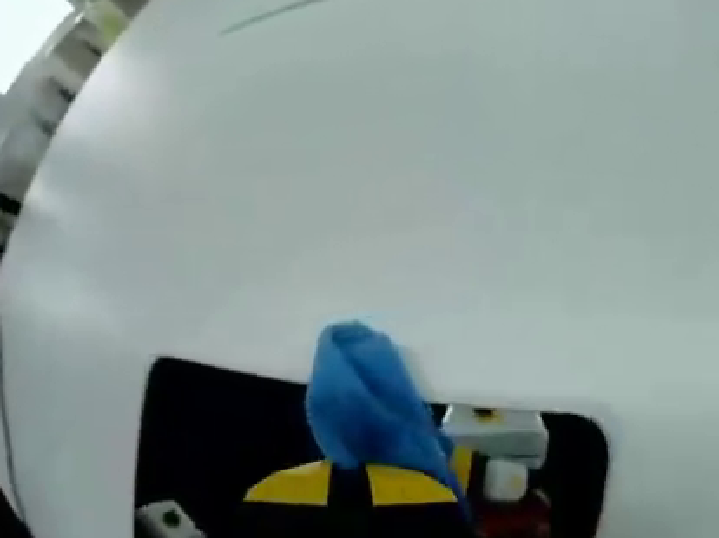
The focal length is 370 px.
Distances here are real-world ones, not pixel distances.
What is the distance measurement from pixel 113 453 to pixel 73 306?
14.4 centimetres

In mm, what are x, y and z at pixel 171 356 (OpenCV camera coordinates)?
(-108, 49, 186)

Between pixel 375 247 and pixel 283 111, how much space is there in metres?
0.12

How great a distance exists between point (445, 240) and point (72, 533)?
1.170ft

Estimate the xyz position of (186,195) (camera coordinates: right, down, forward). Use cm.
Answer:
(-11.8, -5.3, 23.0)

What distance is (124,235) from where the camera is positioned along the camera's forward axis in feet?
0.81

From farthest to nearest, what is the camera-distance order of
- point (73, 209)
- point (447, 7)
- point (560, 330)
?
point (73, 209) → point (447, 7) → point (560, 330)

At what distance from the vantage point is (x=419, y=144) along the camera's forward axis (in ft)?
0.59

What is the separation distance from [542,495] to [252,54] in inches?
14.04

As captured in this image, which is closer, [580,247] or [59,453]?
[580,247]

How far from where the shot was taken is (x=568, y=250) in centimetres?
13.6

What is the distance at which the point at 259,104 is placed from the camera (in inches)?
9.35

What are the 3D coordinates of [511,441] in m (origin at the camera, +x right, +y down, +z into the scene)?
(0.055, 0.060, 0.111)

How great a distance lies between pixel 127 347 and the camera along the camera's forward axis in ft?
0.67

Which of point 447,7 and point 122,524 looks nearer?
point 122,524

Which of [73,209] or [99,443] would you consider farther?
[73,209]

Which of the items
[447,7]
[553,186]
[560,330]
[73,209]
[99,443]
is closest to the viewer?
[560,330]

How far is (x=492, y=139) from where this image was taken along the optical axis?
166 millimetres

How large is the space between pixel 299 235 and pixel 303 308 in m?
0.04

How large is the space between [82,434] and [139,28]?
722mm

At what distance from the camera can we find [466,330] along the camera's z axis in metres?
0.14

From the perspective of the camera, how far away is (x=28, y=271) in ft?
1.06

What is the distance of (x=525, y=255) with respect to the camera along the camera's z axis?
0.14 metres
